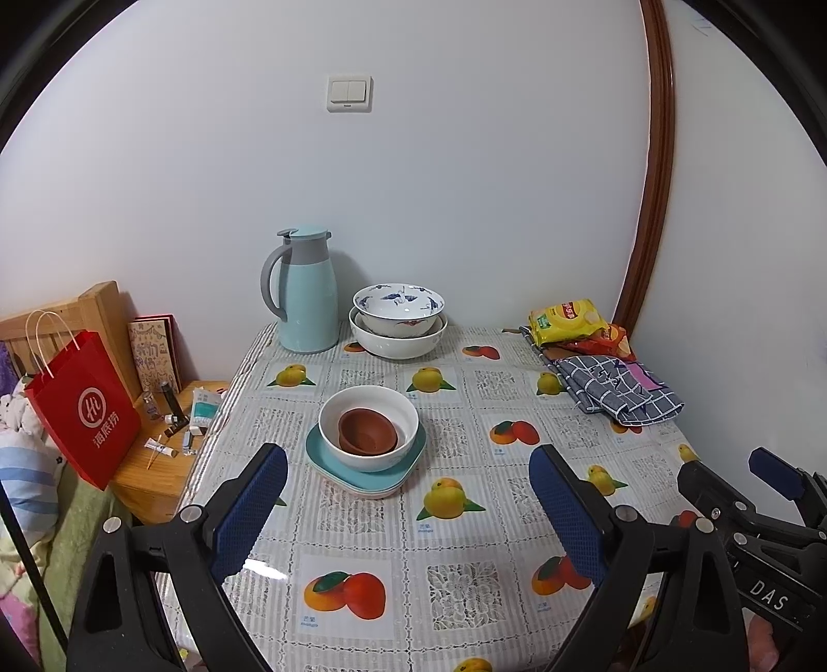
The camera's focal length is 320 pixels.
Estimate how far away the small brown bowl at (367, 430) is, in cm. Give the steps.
True size: about 7.0 cm
Edges: (338, 432), (396, 432)
Apparent size = 396 - 338 = 58 px
Depth = focal length * true size / apparent size = 320 * 7.0 / 58 = 38.6 cm
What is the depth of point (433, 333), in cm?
61.2
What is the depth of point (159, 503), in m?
0.439
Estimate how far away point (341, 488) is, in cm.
36.8
